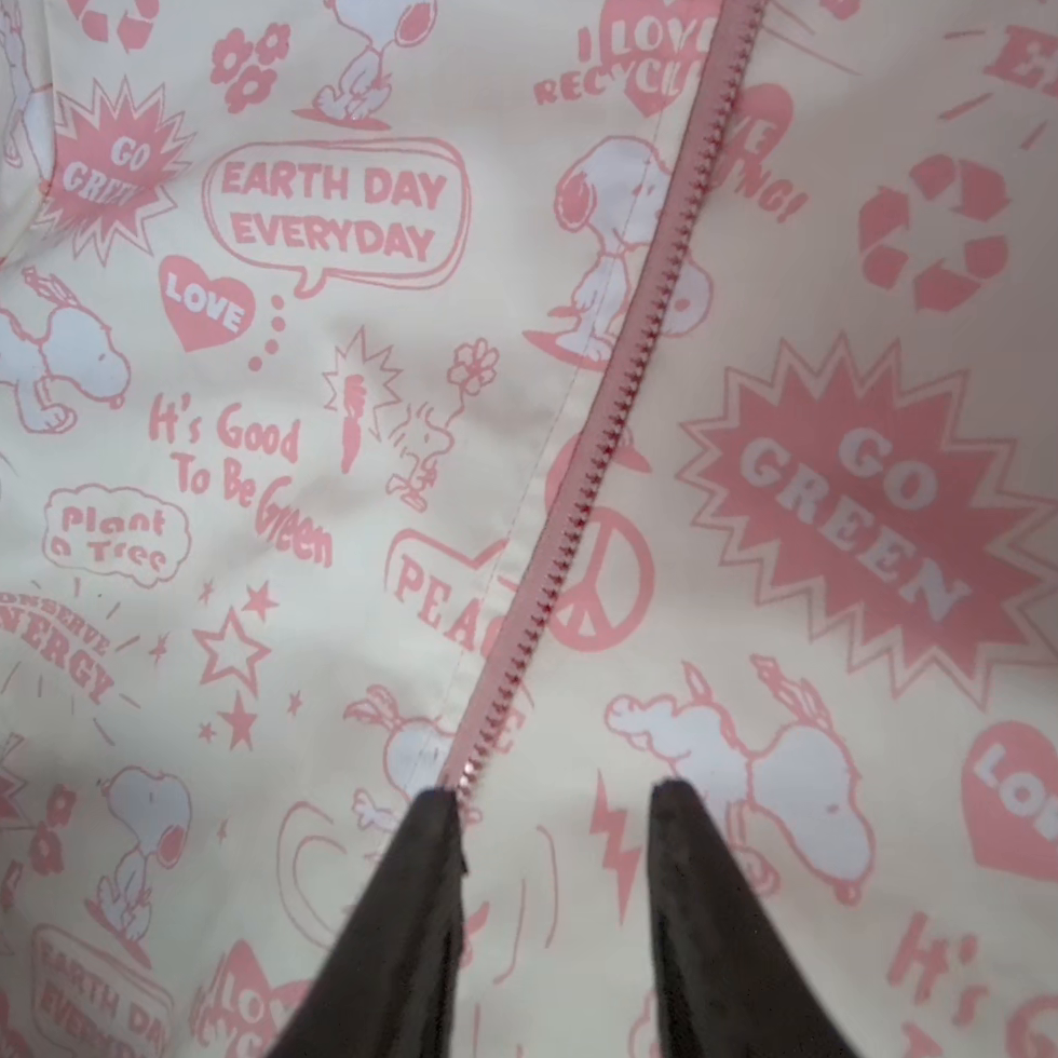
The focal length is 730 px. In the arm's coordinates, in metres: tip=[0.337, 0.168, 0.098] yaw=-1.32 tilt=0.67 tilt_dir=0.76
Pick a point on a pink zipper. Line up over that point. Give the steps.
Pink zipper: pixel (635, 339)
Where the gripper would land: (668, 715)
Offset right in the picture ≈ -0.006 m
Offset up in the picture ≈ 0.079 m
Picture right, in the arm's axes = (cos(yaw), sin(yaw)) = (cos(-1.32), sin(-1.32)) = (0.248, -0.969)
Picture up, in the arm's axes = (-sin(yaw), cos(yaw)) = (0.969, 0.248)
Move = offset right * picture right + offset up * picture up = -0.006 * (0.248, -0.969) + 0.079 * (0.969, 0.248) = (0.075, 0.025) m
Goal = tip + move = (0.337, 0.168) + (0.075, 0.025) = (0.412, 0.193) m
Length of the move = sqrt(0.075^2 + 0.025^2) = 0.079 m
Already lined up (within 0.02 m)? 0.079 >= 0.02, so no
